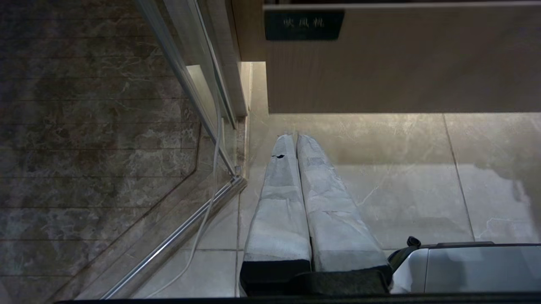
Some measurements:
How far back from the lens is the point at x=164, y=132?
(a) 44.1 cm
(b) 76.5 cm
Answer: b
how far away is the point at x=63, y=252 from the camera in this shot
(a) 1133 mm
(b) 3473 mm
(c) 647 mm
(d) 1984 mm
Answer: c
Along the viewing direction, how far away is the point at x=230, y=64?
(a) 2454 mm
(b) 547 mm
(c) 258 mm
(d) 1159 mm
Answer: b
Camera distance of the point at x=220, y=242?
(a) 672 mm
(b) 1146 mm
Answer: a
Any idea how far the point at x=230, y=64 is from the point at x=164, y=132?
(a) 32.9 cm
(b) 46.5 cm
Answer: a
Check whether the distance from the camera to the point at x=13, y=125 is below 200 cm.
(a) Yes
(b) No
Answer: a
